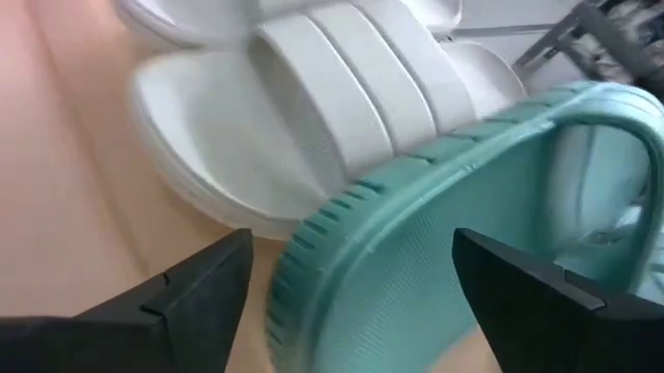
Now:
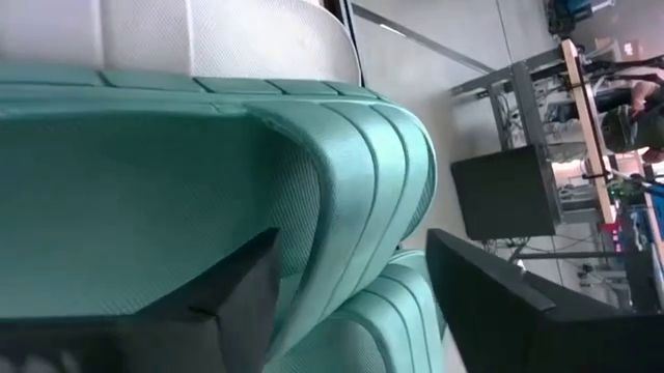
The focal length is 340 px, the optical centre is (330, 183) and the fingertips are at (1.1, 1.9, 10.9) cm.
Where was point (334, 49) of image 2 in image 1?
[486, 67]
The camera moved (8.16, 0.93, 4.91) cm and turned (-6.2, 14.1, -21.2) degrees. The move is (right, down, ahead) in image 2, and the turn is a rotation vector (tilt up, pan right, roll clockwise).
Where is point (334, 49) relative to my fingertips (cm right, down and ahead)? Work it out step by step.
In image 1: (486, 67)
Lens distortion: small
With the camera's turn undone = (486, 67) rotated by (6.2, -14.1, 21.2) degrees = (433, 85)
Disparity in x = 433 - 334 = 99 px
Pixels from centre = 433 - 330 = 103 px
Depth = (focal length · move right - pixels from centre · move ahead) / disparity = (340 · 8.16 - 103 · 4.91) / 99 = (2774.4 - 505.73) / 99 = 2268.67 / 99 = 22.9 cm
Right of the camera = (x - centre x) · depth / focal length = (334 - 330) · 22.9 / 340 = 0.3 cm
Down from the camera = (y - centre y) · depth / focal length = (49 - 183) · 22.9 / 340 = -9.0 cm
Offset = (right, down, depth) - fingertips = (0.3, -9.0, 22.9) - (1.1, 1.9, 10.9) = (-0.8, -10.9, 12.0) cm
Would closing now pinch that exact spot? no
